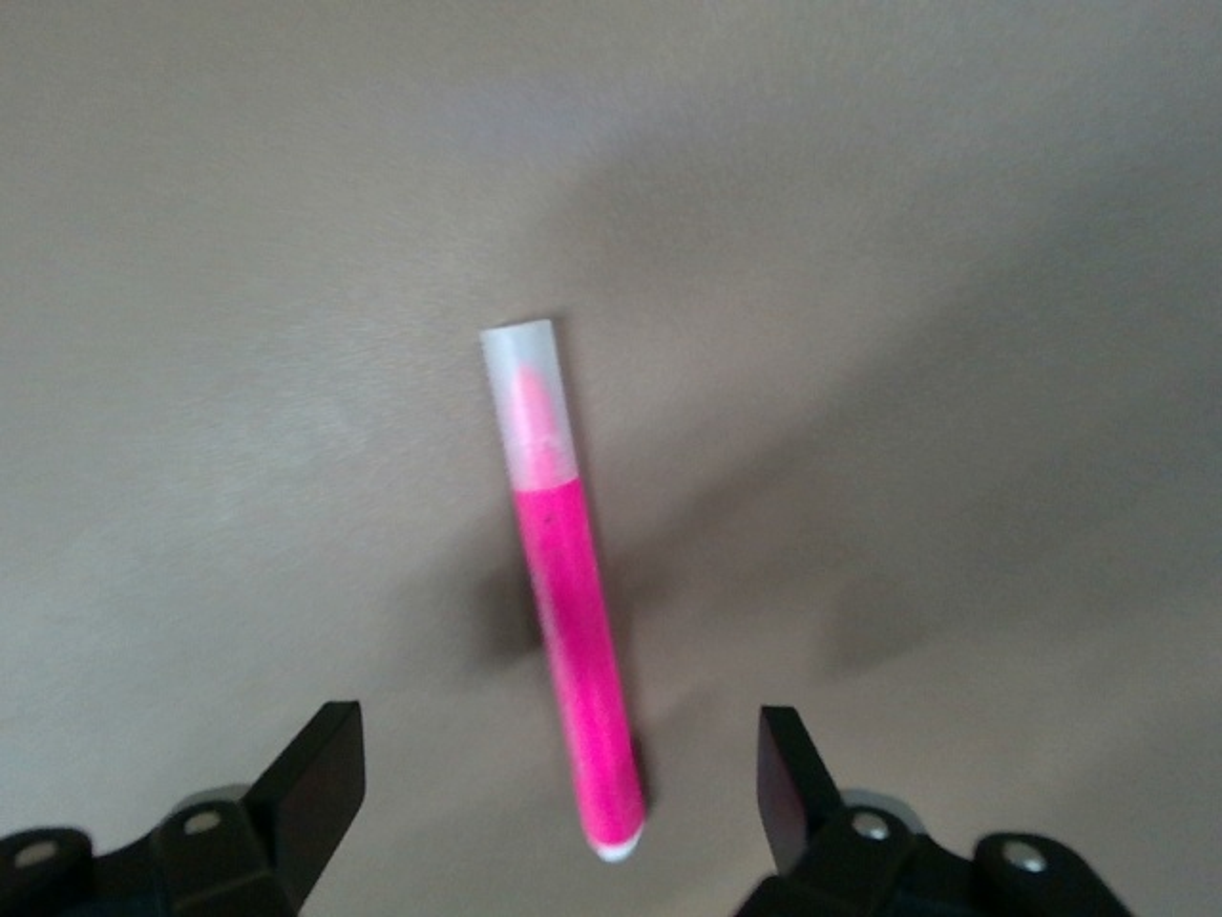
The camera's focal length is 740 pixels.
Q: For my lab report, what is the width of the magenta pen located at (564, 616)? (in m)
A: 0.016
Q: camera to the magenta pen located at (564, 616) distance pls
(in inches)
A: 6.6
